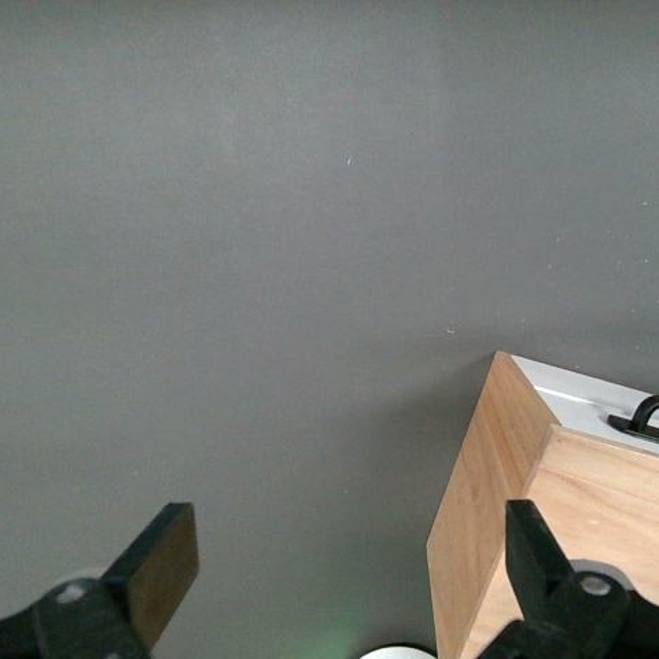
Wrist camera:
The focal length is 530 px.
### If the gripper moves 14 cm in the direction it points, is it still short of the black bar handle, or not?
yes

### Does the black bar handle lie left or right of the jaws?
right

